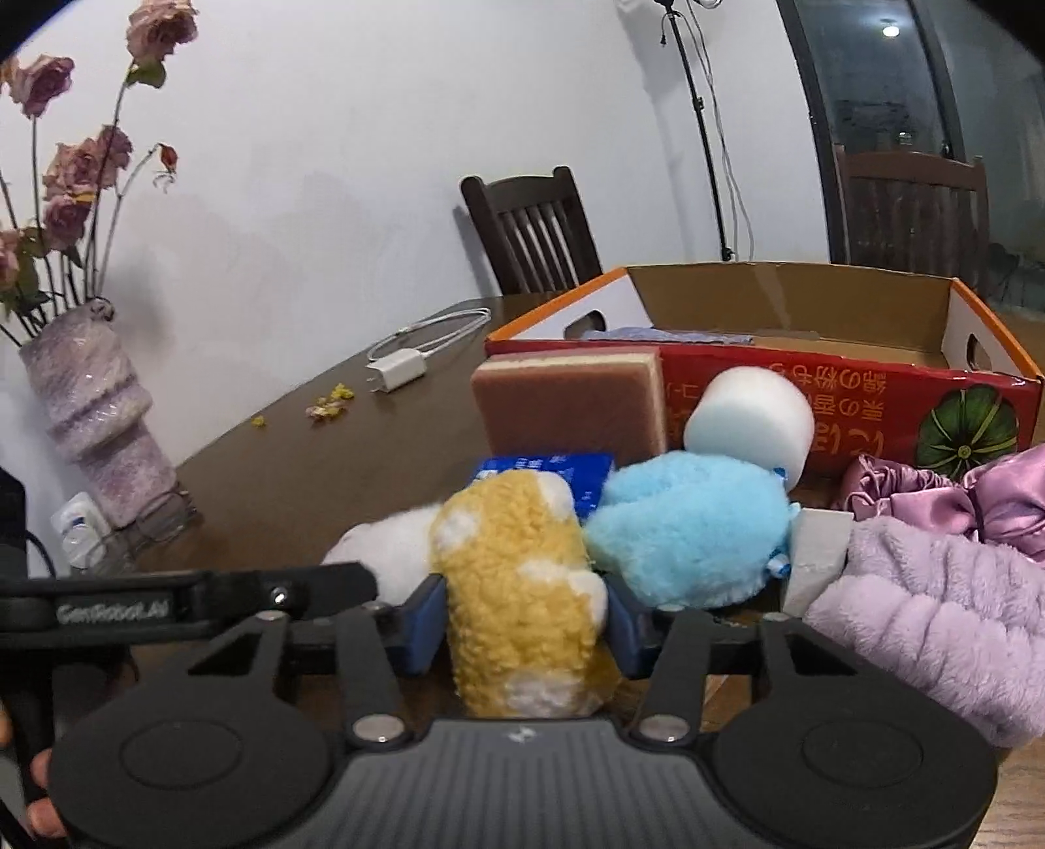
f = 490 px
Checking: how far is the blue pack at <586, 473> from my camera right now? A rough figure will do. Approx. 23 centimeters
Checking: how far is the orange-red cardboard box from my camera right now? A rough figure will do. Approx. 17 centimeters
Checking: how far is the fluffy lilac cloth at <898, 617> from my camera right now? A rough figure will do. Approx. 10 centimeters
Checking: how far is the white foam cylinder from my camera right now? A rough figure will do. Approx. 19 centimeters
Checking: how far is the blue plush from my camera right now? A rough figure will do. Approx. 17 centimeters
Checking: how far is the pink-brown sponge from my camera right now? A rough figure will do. Approx. 25 centimeters
